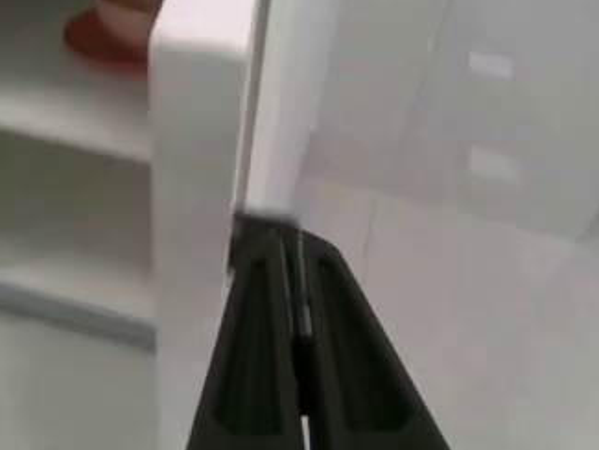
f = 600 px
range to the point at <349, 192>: 1.3 meters
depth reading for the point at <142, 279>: 0.9 meters
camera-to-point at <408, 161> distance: 1.3 meters
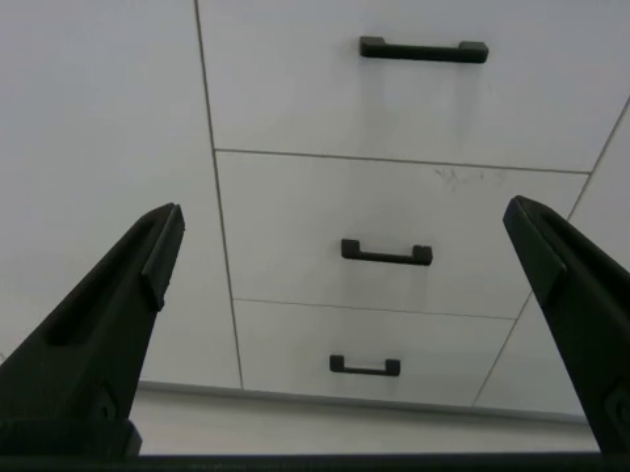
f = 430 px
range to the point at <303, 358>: 0.6 meters
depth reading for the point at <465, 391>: 0.7 meters
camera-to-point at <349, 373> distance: 0.6 meters
